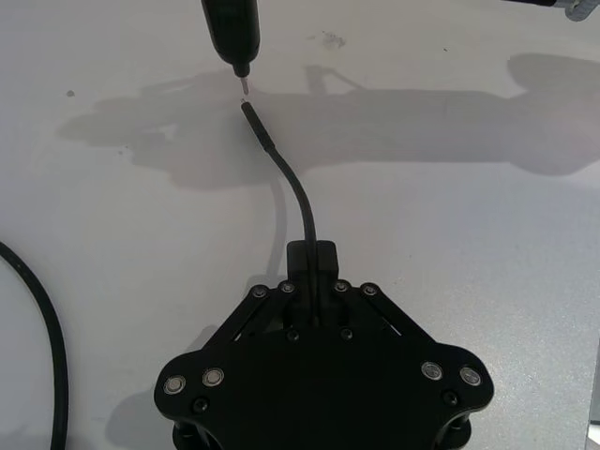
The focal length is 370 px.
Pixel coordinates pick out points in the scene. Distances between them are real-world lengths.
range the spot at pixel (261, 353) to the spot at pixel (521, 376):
0.151 m
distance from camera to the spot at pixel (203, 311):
0.180 m
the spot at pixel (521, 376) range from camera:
0.186 m
